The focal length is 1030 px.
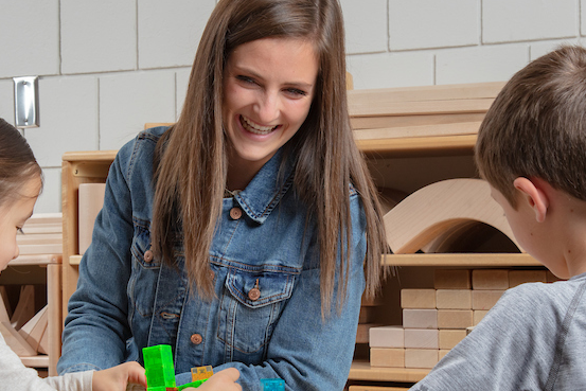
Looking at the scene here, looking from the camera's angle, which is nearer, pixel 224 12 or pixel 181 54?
pixel 224 12

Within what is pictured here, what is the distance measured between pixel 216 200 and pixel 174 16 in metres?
1.55

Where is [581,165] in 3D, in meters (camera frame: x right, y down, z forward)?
(0.33, -0.03, 1.22)

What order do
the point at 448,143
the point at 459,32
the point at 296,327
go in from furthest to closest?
the point at 459,32 → the point at 448,143 → the point at 296,327

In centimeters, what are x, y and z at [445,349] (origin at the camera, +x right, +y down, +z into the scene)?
(36, 36, 246)

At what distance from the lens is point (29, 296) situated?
294cm

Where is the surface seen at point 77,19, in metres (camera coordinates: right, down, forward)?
(-0.68, -0.56, 3.25)

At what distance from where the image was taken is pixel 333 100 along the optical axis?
5.81ft

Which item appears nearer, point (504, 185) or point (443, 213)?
point (504, 185)

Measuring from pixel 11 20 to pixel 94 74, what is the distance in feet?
1.15

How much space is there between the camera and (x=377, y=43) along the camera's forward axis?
2.97m

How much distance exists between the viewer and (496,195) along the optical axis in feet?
4.38

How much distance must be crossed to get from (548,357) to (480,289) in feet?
4.32

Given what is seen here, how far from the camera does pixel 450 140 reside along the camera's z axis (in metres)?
2.40

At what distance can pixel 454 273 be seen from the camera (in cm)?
247

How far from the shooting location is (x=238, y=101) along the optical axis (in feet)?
5.70

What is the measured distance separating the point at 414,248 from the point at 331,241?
2.65 ft

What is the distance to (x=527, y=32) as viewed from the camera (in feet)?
9.28

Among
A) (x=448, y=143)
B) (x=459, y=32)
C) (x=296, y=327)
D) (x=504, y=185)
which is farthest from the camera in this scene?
(x=459, y=32)

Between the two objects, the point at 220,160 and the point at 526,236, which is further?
the point at 220,160

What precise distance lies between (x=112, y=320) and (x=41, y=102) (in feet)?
5.24

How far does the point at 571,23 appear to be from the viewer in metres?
2.78

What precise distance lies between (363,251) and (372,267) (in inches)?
1.5
